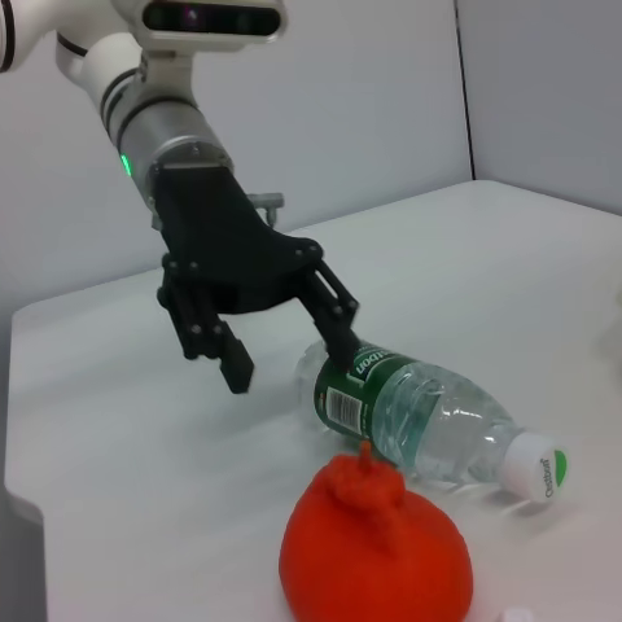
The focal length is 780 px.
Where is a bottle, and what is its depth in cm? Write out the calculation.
Position in the image: (425, 417)
Endpoints: (414, 474), (448, 371)
Size in the image = √((448 − 414)² + (474 − 371)²) = 108 px
Real size ≈ 5.9 cm
Distance = focal length × real size / size in the image = 780 × 5.9 / 108 = 42.6 cm
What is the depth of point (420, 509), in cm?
34.2
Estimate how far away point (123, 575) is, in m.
0.420
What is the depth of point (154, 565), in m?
0.422
